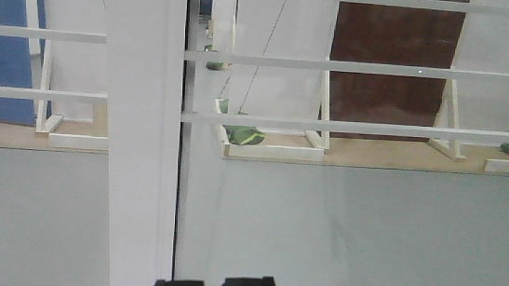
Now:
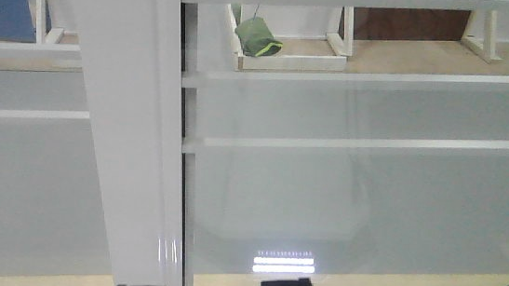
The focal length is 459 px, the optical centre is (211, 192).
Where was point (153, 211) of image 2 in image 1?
[153, 178]
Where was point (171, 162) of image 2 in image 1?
[173, 130]
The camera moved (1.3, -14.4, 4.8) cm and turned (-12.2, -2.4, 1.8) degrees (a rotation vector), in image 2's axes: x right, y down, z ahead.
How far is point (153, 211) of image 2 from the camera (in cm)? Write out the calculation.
Same point in image 1: (153, 178)
Lens distortion: small
With the camera's turn undone = (153, 178) rotated by (12.2, 2.4, -1.8) degrees = (169, 80)
Disparity in y = 80 - 211 = -131 px
Pixels from centre = 80 - 192 = -112 px
Depth = (focal length * move down - pixels from centre * move ahead) / disparity = (459 * (-14.4) - (-112) * 4.8) / (-131) = (-6609.6 - (-537.6)) / (-131) = -6072 / (-131) = 46.4 cm
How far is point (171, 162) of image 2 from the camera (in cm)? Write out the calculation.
Same point in image 1: (173, 130)
Lens distortion: small
With the camera's turn undone = (173, 130) rotated by (12.2, 2.4, -1.8) degrees = (187, 27)
Disparity in y = 27 - 162 = -135 px
Pixels from centre = 27 - 192 = -165 px
Depth = (focal length * move down - pixels from centre * move ahead) / disparity = (459 * (-14.4) - (-165) * 4.8) / (-135) = (-6609.6 - (-792)) / (-135) = -5817.6 / (-135) = 43.1 cm
